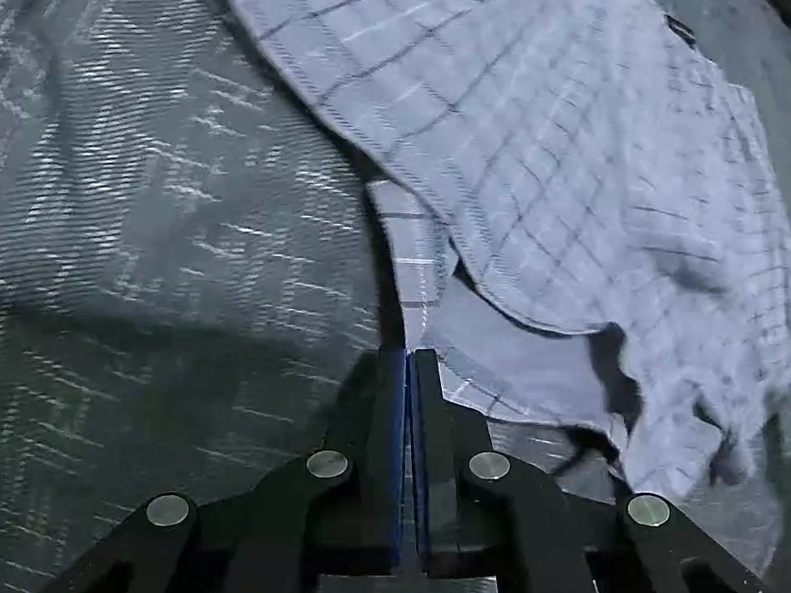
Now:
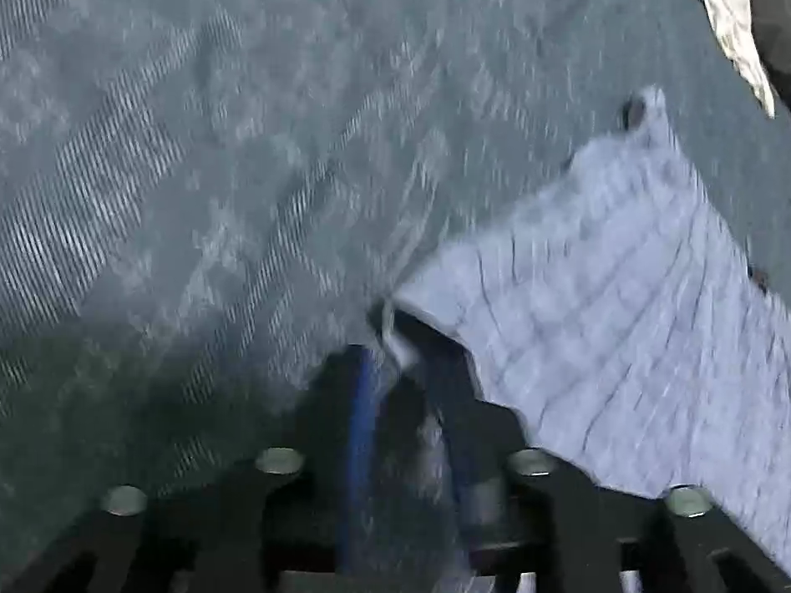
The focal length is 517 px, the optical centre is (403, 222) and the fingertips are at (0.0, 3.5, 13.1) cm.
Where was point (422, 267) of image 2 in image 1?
out of view
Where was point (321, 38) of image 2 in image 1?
out of view
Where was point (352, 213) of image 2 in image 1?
out of view
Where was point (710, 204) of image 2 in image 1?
out of view
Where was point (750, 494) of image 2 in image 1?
[715, 247]
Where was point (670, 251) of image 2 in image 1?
out of view
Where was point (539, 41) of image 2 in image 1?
out of view
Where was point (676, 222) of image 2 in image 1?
out of view
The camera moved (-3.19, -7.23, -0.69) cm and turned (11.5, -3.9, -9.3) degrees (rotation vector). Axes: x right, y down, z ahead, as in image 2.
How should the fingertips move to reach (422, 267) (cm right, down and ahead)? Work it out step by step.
Same point in image 1: out of view, so can't triangulate
Depth by eye ≈ 14.4 cm
Right of the camera = (x - centre x) × depth / focal length = (422 - 403) × 14.4 / 517 = 0.5 cm
Down from the camera = (y - centre y) × depth / focal length = (267 - 222) × 14.4 / 517 = 1.3 cm
Offset = (right, down, depth) - fingertips = (0.5, 1.3, 14.4) - (0.0, 3.5, 13.1) = (0.5, -2.2, 1.3) cm
Between the fingers? no
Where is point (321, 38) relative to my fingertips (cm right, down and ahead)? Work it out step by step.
Same point in image 1: out of view, so can't triangulate
Depth by eye ≈ 14.6 cm
Right of the camera ≈ -2.4 cm
Down from the camera ≈ -5.5 cm
Offset = (right, down, depth) - fingertips = (-2.4, -5.5, 14.6) - (0.0, 3.5, 13.1) = (-2.4, -9.0, 1.5) cm
Between the fingers? no
